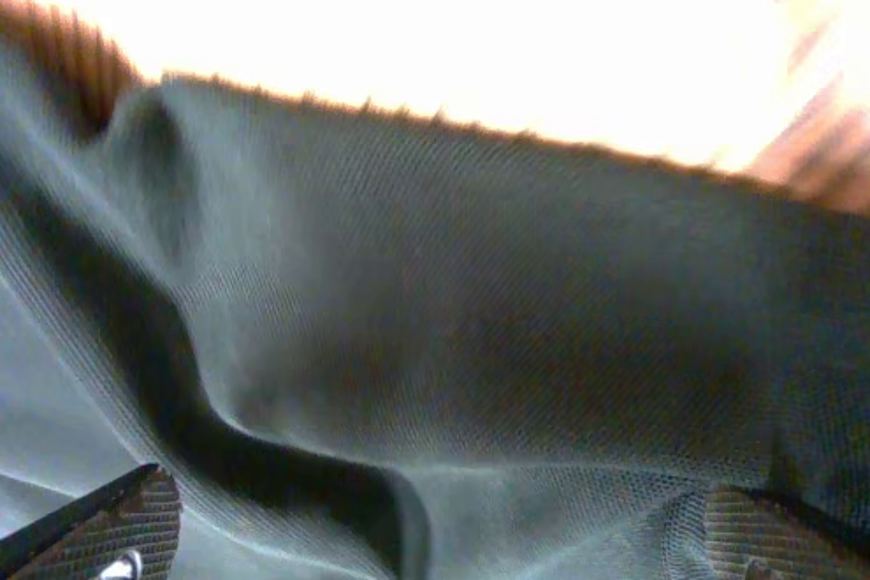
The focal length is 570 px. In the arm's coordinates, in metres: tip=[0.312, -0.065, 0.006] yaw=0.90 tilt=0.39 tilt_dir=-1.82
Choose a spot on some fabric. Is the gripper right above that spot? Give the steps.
Fabric: at (447, 341)
Spot straight below the gripper: (470, 437)
Gap right in the picture ≈ -0.006 m
Gap up in the picture ≈ 0.018 m
Picture right, in the arm's axes = (cos(yaw), sin(yaw)) = (cos(0.90), sin(0.90)) = (0.622, 0.783)
Picture up, in the arm's axes = (-sin(yaw), cos(yaw)) = (-0.783, 0.622)
Move = gap right × picture right + gap up × picture up = -0.006 × (0.622, 0.783) + 0.018 × (-0.783, 0.622) = (-0.018, 0.006) m
New position = tip + move = (0.312, -0.065) + (-0.018, 0.006) = (0.294, -0.059) m
Distance to move = √((-0.018)² + 0.006²) = 0.019 m
Lined up (within 0.02 m)? 0.019 < 0.02, so yes
